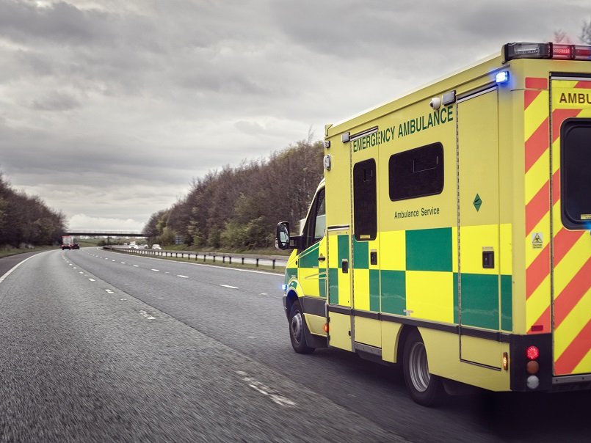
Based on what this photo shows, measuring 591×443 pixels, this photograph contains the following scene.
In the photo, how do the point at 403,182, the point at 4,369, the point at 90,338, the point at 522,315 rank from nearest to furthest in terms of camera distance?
1. the point at 522,315
2. the point at 403,182
3. the point at 4,369
4. the point at 90,338

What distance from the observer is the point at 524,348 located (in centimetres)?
478

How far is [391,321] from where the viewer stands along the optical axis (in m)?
6.54

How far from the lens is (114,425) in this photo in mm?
5571

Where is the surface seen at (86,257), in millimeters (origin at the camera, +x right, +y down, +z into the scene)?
(-20116, 3438, 66549)

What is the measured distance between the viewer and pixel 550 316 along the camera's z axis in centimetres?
486

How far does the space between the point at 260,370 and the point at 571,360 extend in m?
3.91

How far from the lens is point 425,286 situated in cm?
594

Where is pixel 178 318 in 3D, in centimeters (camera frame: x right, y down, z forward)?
(-230, 191, 1346)

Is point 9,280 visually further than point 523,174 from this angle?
Yes

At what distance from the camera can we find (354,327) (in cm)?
737

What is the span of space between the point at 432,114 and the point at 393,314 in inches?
75.6

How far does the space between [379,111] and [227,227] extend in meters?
65.5

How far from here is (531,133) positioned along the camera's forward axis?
4.89 meters

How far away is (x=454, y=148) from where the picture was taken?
5.57m

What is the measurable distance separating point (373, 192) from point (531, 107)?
7.68 ft

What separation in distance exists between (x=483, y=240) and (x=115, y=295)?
15761 mm

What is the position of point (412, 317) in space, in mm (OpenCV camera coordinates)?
(1060, 863, 6141)

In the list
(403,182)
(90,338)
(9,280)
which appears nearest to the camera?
(403,182)

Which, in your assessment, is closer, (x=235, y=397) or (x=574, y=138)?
(x=574, y=138)

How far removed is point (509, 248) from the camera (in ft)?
16.1

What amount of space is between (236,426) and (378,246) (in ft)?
7.67

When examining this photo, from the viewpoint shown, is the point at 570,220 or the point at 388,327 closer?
the point at 570,220
